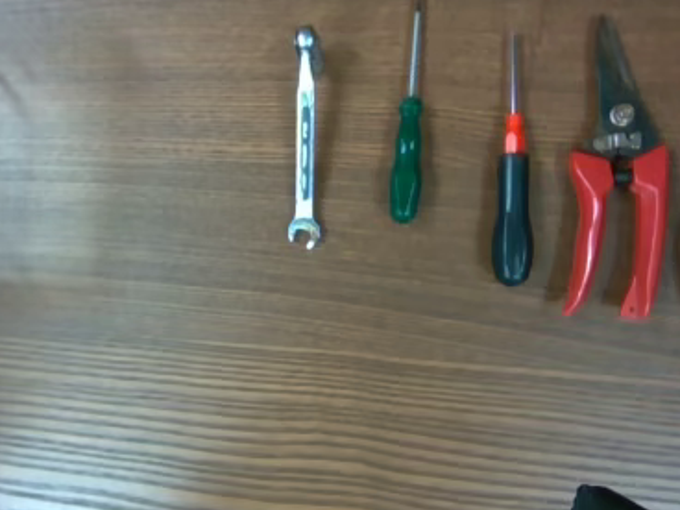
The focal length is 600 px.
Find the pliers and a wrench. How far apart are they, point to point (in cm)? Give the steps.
Pliers: pixel (623, 161), depth: about 33.8 cm
Wrench: pixel (303, 222), depth: about 37.7 cm
Difference across the image: about 18.3 cm
Depth difference = 37.7 - 33.8 = 3.9 cm
Total distance = sqrt(difference across the image^2 + depth difference^2) = sqrt(18.3^2 + 3.9^2) = 18.7 cm
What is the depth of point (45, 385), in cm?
42.6
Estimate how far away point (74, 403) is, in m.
0.422
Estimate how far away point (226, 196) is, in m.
0.393
